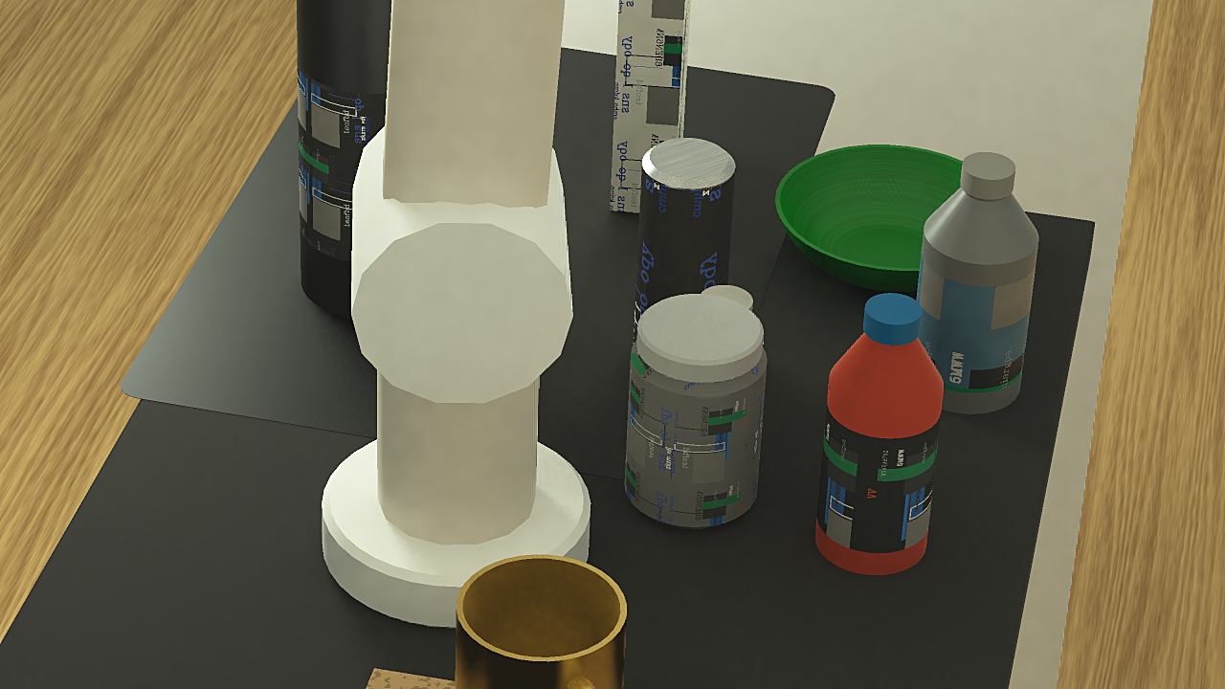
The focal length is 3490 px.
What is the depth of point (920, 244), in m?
2.16
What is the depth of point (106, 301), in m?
3.49
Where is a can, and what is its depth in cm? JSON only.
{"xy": [683, 221], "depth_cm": 197.2}
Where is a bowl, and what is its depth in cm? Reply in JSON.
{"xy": [866, 211], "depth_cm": 217.8}
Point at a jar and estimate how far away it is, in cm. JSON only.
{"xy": [695, 411], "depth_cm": 186.2}
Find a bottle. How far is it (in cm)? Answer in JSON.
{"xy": [978, 287], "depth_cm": 196.5}
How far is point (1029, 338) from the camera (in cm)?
208.2
